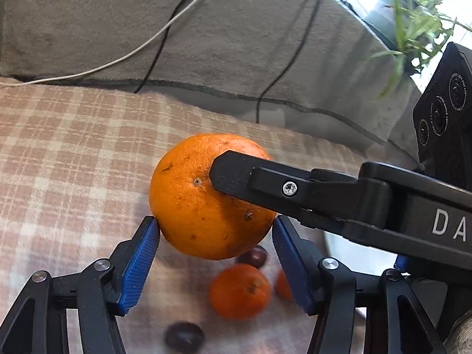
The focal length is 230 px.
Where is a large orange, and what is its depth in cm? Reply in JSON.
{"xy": [201, 221], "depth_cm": 10.2}
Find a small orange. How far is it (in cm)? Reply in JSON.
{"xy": [240, 294], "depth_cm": 12.3}
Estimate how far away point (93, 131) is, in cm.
18.7
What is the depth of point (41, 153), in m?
0.150
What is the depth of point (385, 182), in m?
0.042
